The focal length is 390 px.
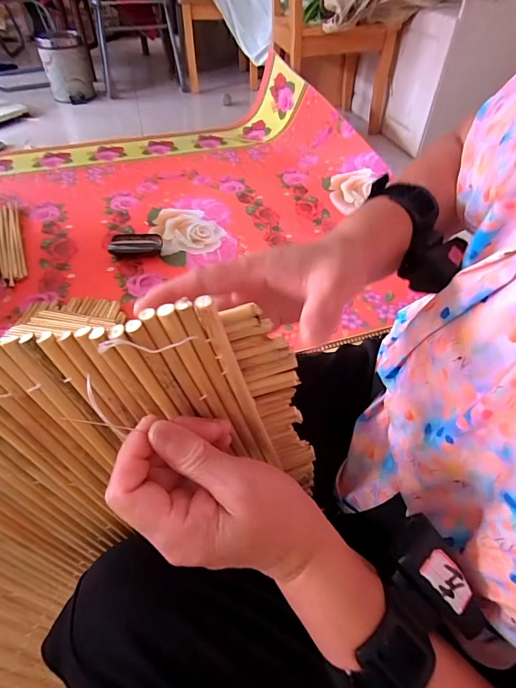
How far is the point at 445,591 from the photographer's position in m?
0.225

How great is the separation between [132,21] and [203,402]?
2.431 m

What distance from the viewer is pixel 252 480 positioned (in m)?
0.204

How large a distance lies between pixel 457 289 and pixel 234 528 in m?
0.213

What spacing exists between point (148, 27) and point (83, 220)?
4.238ft

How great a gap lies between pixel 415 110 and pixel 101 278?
159.0 centimetres

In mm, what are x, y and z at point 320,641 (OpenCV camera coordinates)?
(35, 166, 217)

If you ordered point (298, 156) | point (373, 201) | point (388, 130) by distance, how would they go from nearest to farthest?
1. point (373, 201)
2. point (298, 156)
3. point (388, 130)

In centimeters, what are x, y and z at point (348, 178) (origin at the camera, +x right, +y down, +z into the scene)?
(33.2, -60.6, 142.2)

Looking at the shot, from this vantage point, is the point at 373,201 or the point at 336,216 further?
the point at 336,216

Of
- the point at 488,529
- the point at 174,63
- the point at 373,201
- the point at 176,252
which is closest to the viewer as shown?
the point at 488,529

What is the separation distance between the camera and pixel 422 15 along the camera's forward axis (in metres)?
1.438

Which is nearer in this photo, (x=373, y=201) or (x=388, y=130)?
(x=373, y=201)

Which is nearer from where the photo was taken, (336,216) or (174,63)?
(336,216)

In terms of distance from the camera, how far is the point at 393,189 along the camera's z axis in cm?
31.8

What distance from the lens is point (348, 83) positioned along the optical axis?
192.8 centimetres

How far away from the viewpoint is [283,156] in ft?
5.359

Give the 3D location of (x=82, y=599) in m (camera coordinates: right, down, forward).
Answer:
(-0.120, 0.175, 0.266)

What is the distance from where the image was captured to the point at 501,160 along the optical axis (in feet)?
0.895

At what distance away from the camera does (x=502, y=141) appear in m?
0.279

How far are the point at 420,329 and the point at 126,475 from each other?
0.735 ft

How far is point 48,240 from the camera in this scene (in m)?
1.226

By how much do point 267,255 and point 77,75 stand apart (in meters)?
2.261
